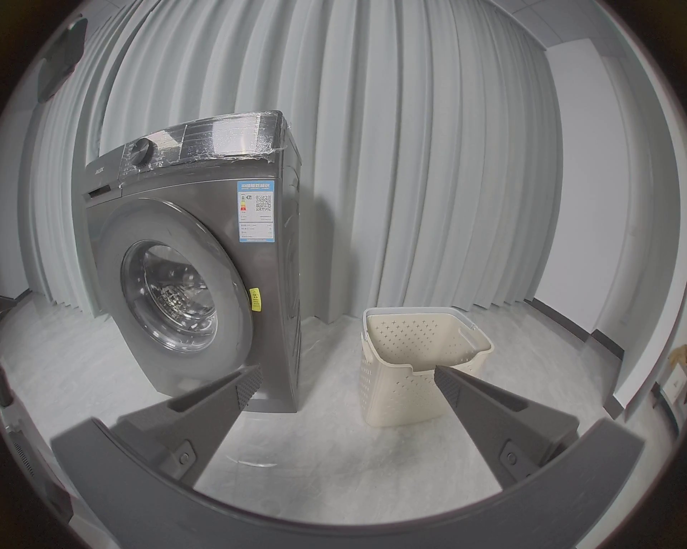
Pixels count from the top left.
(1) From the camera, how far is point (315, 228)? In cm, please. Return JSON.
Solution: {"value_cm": 89.6}
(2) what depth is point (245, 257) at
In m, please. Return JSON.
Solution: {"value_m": 0.328}
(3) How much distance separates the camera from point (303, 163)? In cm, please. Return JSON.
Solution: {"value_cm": 75.2}
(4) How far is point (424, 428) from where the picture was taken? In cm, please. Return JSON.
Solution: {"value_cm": 50.3}
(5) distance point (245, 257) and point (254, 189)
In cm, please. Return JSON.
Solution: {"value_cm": 12.7}
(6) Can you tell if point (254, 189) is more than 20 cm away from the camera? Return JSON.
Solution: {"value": true}
